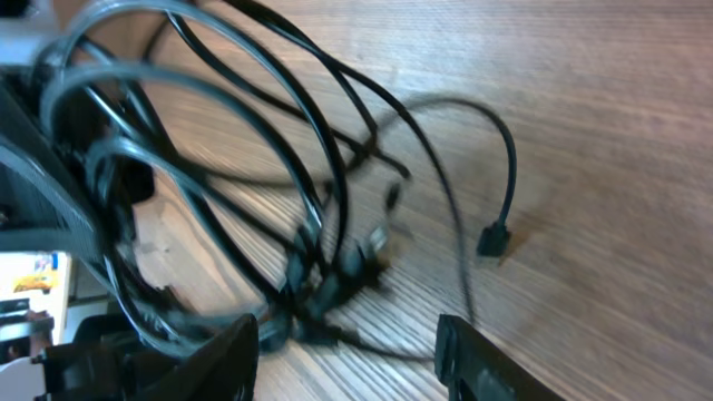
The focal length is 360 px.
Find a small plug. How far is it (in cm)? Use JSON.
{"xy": [494, 240], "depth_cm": 21.2}
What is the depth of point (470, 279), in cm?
22.1
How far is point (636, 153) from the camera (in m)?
0.167
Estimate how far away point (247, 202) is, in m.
0.401
